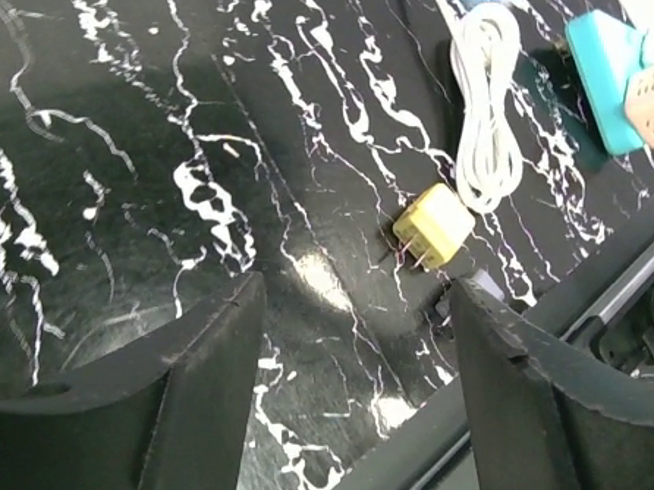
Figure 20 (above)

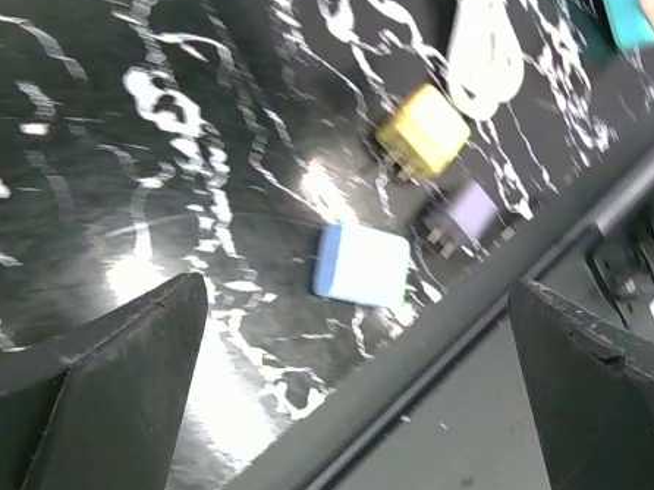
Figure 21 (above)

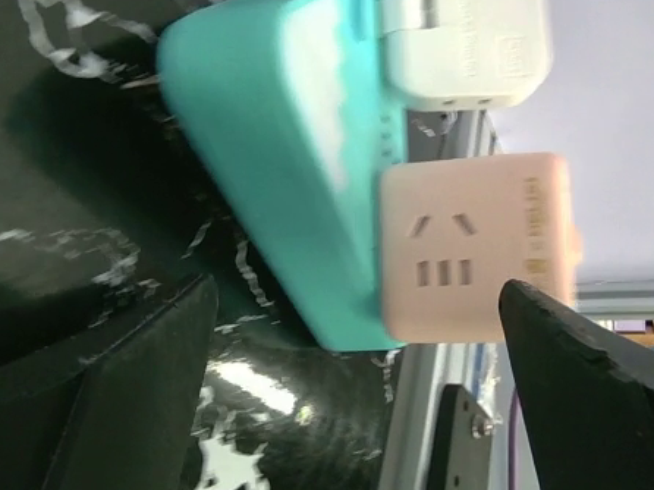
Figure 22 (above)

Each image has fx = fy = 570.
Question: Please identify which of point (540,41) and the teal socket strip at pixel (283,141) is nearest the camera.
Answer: The teal socket strip at pixel (283,141) is closest.

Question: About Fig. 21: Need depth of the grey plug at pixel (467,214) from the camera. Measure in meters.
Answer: Looks like 0.348 m.

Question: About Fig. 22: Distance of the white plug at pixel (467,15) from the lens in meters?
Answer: The camera is 0.193 m from the white plug at pixel (467,15).

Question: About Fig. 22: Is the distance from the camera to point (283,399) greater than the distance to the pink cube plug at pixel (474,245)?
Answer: yes

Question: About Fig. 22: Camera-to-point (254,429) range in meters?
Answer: It's roughly 0.187 m from the lens.

